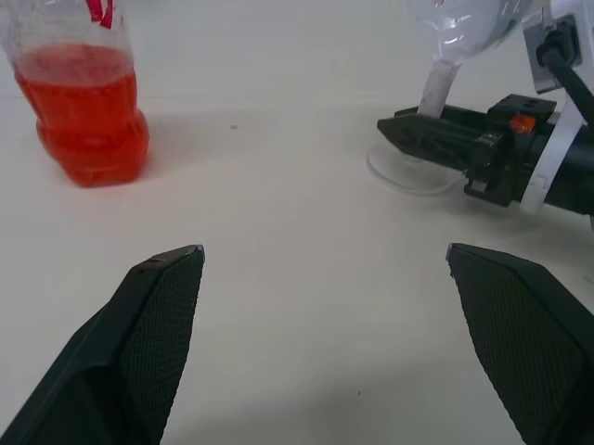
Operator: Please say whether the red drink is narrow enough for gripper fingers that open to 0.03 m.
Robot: no
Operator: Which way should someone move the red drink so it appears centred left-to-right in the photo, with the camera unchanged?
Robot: right
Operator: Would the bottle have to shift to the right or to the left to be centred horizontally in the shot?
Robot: right
